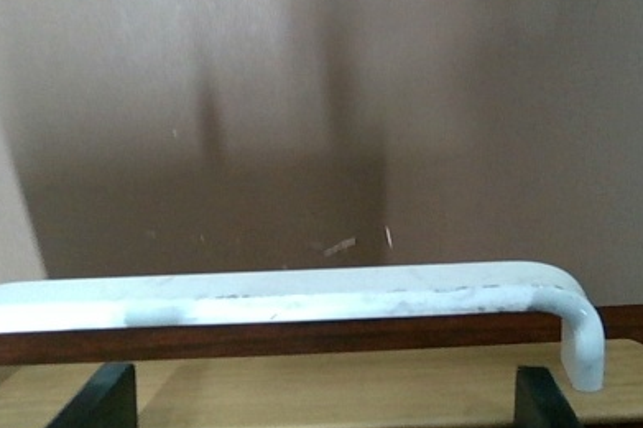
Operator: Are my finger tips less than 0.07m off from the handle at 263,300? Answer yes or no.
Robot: Yes.
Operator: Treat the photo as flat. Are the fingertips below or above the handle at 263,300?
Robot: Below.
